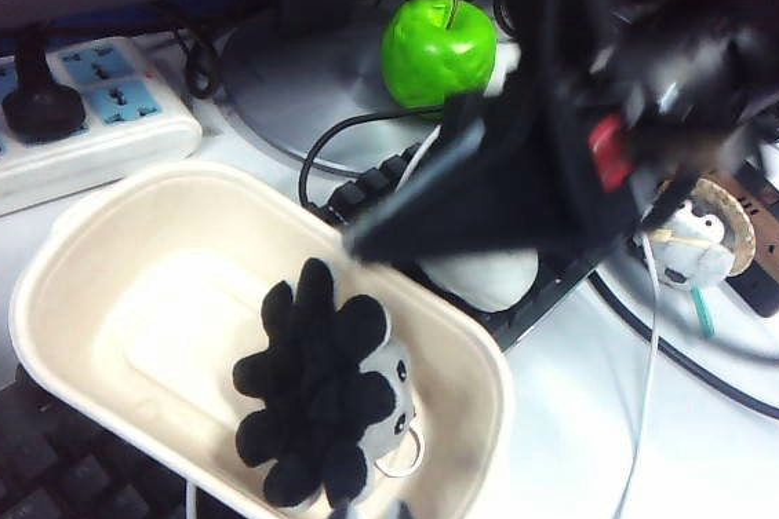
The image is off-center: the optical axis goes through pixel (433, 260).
Q: Find the displacement vector from the gripper fingertips to the green apple, in centimeters, with components along the camera axes, x forward, y left, z up.
A: (31.0, -1.3, 18.0)
